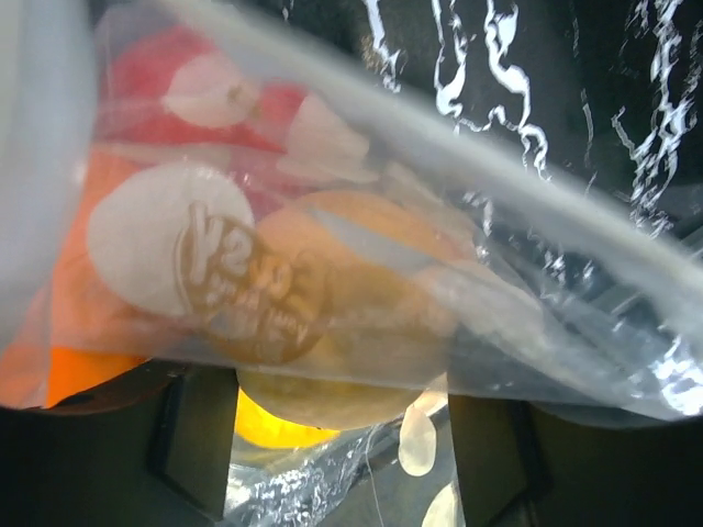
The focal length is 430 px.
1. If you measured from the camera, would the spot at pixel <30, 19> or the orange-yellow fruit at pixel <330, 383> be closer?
the orange-yellow fruit at pixel <330, 383>
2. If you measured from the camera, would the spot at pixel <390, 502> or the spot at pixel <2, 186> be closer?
the spot at pixel <2, 186>
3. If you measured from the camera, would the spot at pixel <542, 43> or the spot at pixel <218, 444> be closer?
the spot at pixel <218, 444>
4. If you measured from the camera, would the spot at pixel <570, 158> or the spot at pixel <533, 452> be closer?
the spot at pixel <533, 452>
